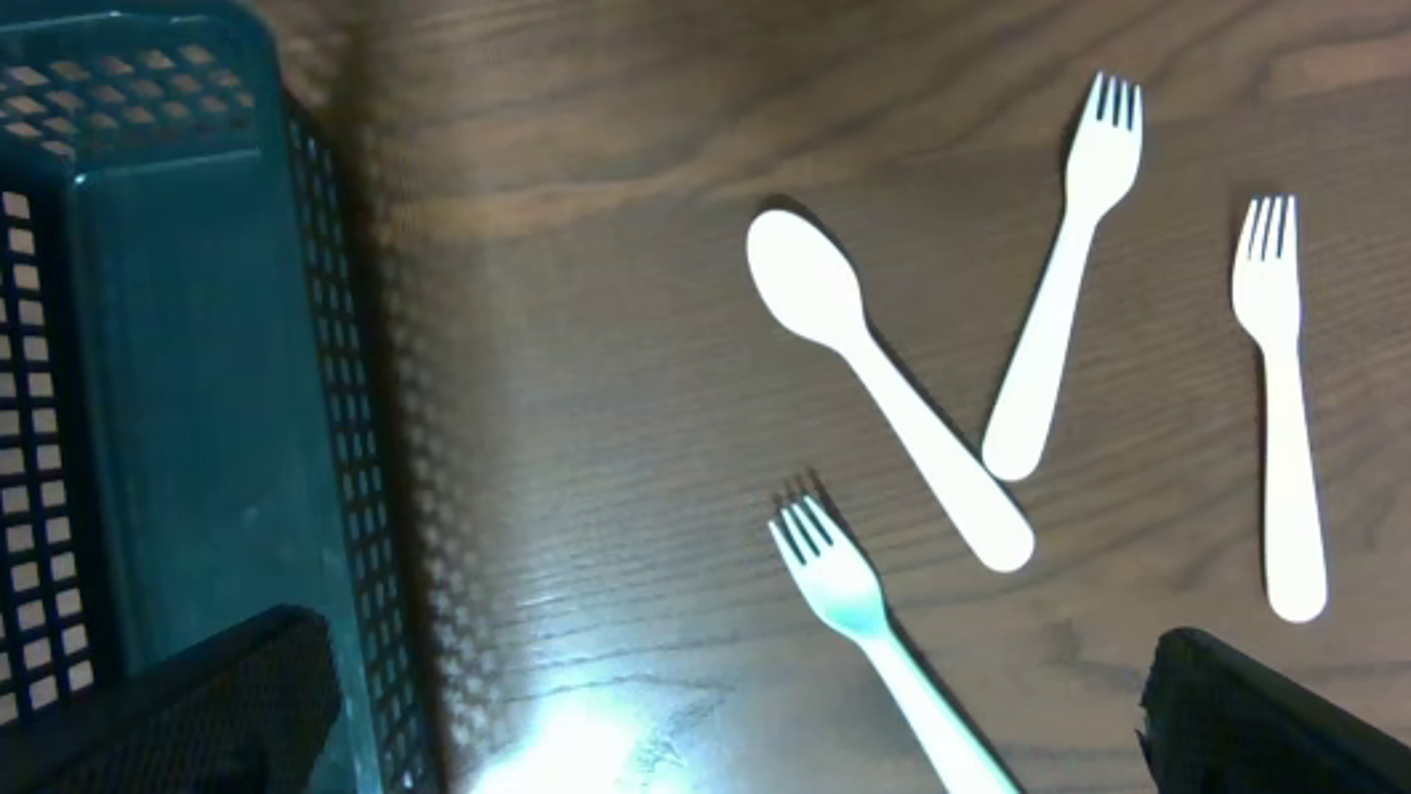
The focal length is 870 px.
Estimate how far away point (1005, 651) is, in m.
0.323
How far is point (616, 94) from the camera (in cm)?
32.3
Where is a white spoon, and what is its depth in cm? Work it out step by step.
Pixel: (802, 270)
Edge pixels: (761, 217), (1006, 572)
Apparent size = √((1006 − 761)² + (572 − 217)²) = 431 px
Real size ≈ 15.9 cm
Distance = focal length × real size ÷ apparent size = 870 × 15.9 ÷ 431 = 32.1 cm
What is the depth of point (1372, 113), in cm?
33.6
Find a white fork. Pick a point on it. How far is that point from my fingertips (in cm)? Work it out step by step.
Where the fingertips would meet: pixel (730, 686), depth ≈ 9.5 cm
White fork: pixel (1103, 161), depth ≈ 32.3 cm
Forward = object depth − fingertip depth = 32.3 − 9.5 = 22.8 cm
Right of the fingertips ≈ 14.0 cm
Down from the fingertips ≈ -11.3 cm
Distance = √(forward² + right² + down²) = √(22.8² + 14.0² + (-11.3)²) = 29.0 cm
